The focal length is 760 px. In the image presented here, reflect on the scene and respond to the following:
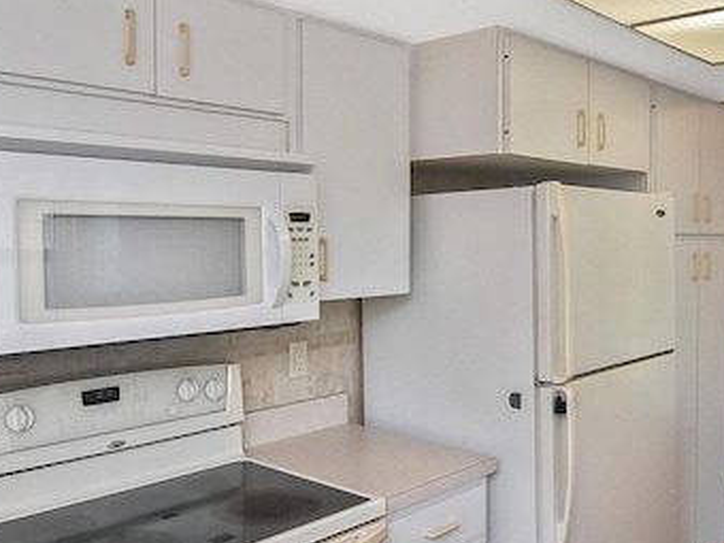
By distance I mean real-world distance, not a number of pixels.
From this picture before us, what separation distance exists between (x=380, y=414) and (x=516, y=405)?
0.57m

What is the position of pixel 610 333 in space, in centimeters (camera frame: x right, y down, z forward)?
(77, 19, 229)

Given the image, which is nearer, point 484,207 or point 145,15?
point 145,15

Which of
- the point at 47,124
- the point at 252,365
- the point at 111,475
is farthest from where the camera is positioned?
the point at 252,365

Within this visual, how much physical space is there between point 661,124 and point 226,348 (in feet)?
6.13

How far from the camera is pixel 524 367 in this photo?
84.4 inches

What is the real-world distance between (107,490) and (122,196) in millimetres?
762

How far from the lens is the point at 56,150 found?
5.32ft

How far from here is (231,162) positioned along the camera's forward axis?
1887 millimetres

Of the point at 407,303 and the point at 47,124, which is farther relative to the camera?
the point at 407,303

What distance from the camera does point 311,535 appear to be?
1682 millimetres

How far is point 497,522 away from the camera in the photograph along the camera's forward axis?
88.1 inches

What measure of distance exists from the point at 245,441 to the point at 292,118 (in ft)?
3.19

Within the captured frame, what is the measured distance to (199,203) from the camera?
179cm

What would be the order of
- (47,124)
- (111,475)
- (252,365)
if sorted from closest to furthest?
(47,124), (111,475), (252,365)

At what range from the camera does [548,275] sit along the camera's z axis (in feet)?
6.85

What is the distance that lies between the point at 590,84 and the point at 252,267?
1367 millimetres

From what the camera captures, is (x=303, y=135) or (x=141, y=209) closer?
(x=141, y=209)

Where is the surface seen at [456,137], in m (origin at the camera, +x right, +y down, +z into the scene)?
(0.29, -0.40, 2.27)

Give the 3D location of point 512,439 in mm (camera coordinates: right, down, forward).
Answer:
(438, 488, 2182)

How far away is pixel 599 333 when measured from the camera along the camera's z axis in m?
2.24

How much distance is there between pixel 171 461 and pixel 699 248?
2.30 m

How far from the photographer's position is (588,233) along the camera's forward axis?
2.19m
